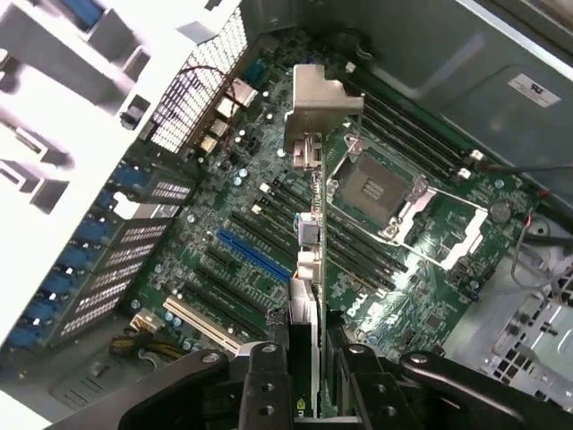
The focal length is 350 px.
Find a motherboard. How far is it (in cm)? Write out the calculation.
Pixel: (423, 226)
Opposite edges: (197, 161), (455, 323)
Size in the image = √((455 - 197)² + (323 - 161)²) = 305 px
Physical size ≈ 29.8 cm
Distance from the camera = focal length · physical size / size in the image = 350 · 29.8 / 305 = 34.2 cm
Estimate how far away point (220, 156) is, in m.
0.340
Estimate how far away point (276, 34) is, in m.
0.316
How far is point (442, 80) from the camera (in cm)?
28.6
